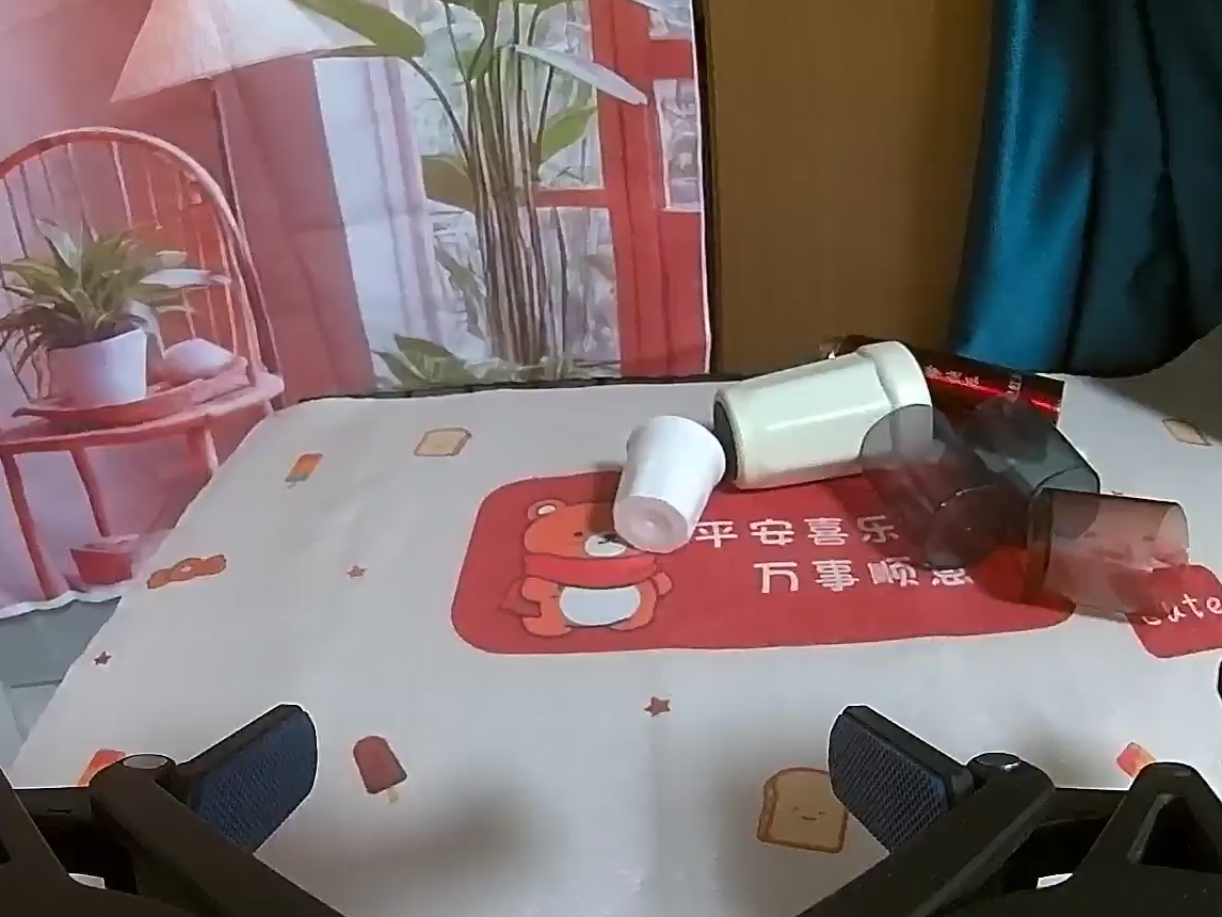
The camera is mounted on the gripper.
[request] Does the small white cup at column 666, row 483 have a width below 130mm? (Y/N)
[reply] Y
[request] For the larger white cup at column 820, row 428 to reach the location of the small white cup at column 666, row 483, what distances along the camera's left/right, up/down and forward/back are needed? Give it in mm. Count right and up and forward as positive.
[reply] (-103, -37, -30)
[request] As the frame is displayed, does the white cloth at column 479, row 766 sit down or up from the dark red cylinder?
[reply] down
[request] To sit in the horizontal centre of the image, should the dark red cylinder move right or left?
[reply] left
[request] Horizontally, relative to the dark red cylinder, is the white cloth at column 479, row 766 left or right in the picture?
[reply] left
